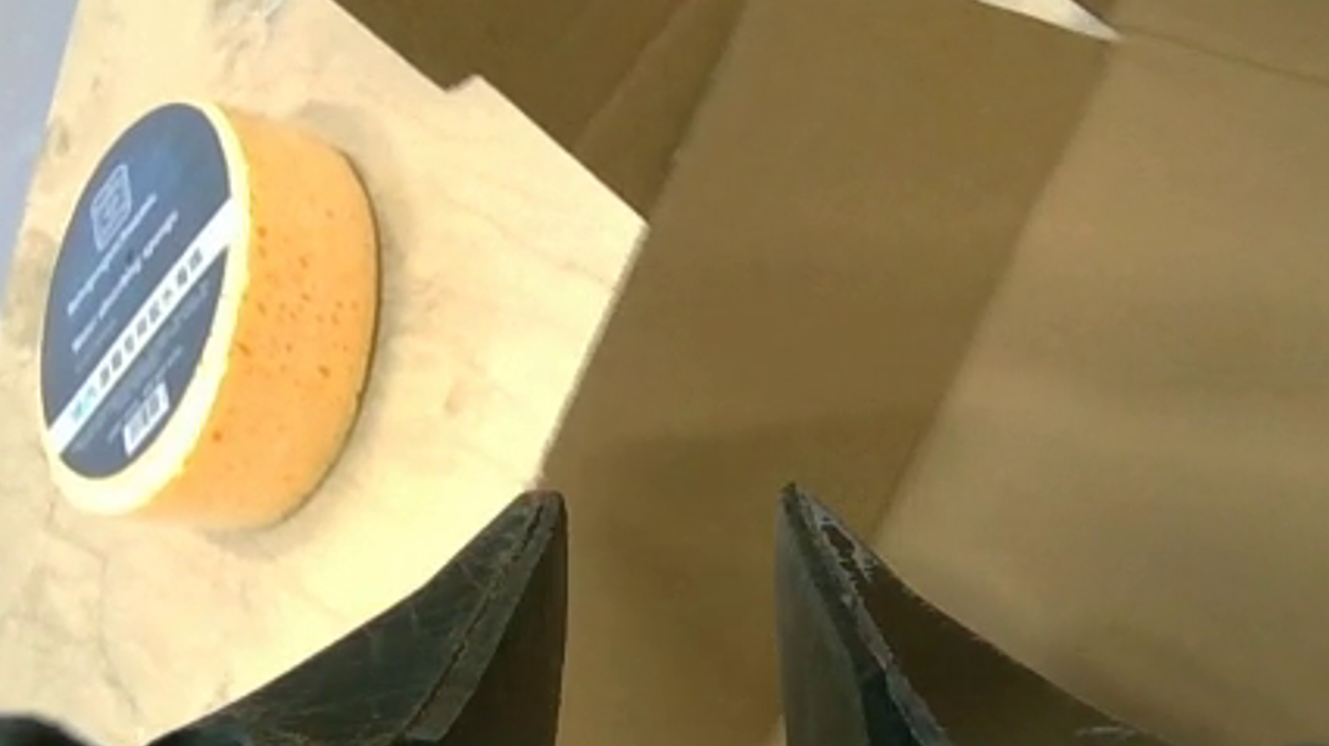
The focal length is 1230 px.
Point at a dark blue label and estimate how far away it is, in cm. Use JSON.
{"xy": [138, 273], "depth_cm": 29.7}
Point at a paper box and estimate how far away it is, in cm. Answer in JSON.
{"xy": [1205, 344], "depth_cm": 16.4}
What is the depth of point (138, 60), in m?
0.417
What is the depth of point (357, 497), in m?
0.285
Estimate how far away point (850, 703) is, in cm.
8.5
